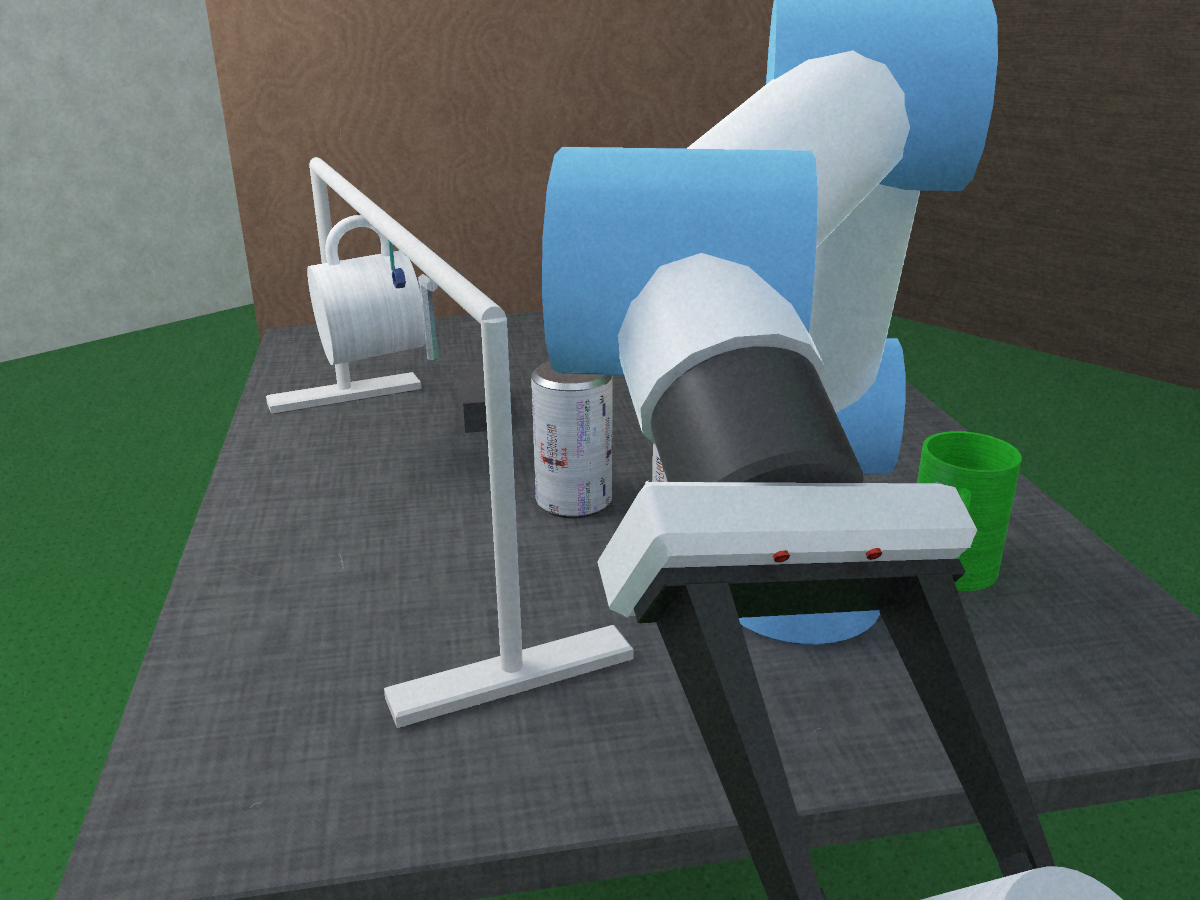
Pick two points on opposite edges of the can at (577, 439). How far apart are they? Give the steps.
Physical span ≈ 6.3 cm
Edge pixels: (534, 439), (611, 439)
Apparent span = 611 - 534 = 77 px
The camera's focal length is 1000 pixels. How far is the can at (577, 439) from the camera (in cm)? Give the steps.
Depth = focal length · physical span / apparent span = 1000 · 6.3 / 77 = 81.8 cm
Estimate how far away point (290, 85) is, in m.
1.17
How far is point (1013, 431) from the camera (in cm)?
251.5
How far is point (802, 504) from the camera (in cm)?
30.7
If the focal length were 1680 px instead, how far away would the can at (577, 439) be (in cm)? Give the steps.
Depth = focal length · physical span / apparent span = 1680 · 6.3 / 77 = 137.5 cm
